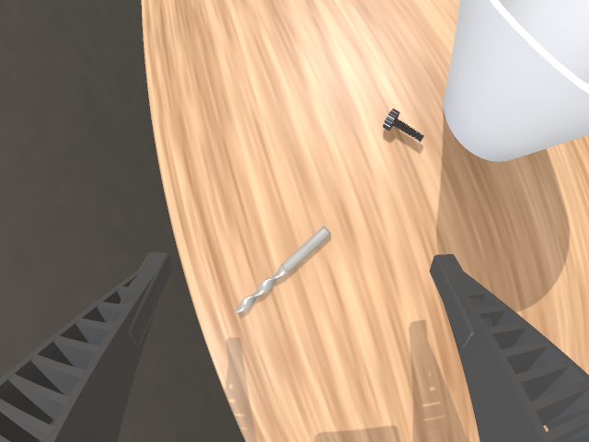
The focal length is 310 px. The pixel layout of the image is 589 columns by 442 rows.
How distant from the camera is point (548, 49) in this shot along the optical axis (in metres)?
0.10

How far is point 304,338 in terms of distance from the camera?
0.519 feet

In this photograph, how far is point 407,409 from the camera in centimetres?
14.2

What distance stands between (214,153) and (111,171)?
1.917ft

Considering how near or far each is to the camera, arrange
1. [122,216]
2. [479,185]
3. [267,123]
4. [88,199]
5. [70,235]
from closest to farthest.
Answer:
[479,185]
[267,123]
[70,235]
[88,199]
[122,216]

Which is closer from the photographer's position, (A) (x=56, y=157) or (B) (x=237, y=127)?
(B) (x=237, y=127)

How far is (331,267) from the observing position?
159 millimetres

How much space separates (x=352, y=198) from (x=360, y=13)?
4.97 inches

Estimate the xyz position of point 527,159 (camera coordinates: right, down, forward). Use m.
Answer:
(0.134, -0.035, 0.138)

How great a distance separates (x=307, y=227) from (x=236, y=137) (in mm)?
70

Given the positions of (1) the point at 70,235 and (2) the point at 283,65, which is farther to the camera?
(1) the point at 70,235

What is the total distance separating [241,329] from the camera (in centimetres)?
16.6

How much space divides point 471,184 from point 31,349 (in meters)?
0.54

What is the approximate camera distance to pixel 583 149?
5.05 inches

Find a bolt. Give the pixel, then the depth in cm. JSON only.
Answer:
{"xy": [400, 125], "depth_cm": 14.9}

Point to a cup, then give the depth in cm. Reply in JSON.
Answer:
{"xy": [518, 76], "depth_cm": 6.6}

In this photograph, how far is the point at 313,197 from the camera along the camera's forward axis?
0.538ft

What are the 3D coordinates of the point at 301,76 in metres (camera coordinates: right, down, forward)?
(0.004, -0.087, 0.172)

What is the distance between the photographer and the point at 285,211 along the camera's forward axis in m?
0.17
